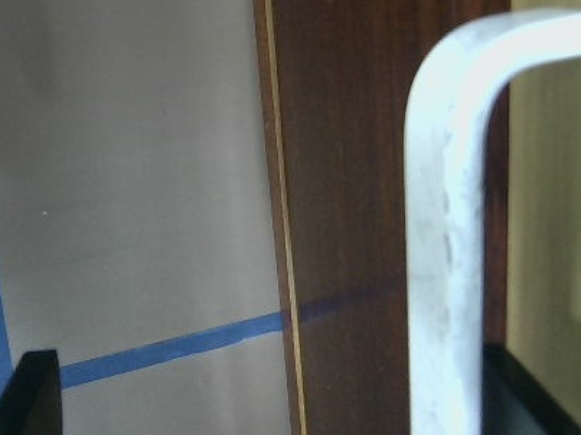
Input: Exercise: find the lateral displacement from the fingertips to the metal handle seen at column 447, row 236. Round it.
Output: Right 0.03m
